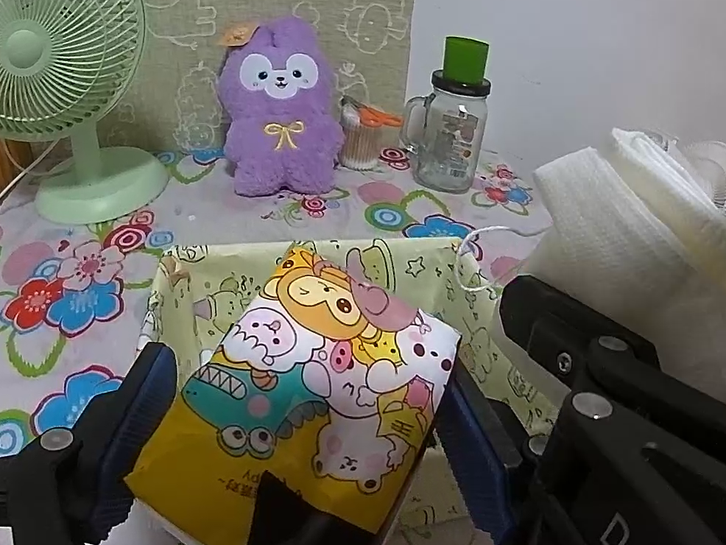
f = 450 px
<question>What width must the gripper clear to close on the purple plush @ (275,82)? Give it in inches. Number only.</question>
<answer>4.7</answer>
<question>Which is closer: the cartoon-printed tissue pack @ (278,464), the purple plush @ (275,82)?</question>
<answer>cartoon-printed tissue pack</answer>
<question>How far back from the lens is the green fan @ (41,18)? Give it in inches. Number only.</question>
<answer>12.1</answer>
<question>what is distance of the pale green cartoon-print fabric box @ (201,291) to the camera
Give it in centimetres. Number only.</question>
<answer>28.4</answer>
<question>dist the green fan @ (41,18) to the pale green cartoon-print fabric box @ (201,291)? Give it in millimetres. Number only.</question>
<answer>269</answer>
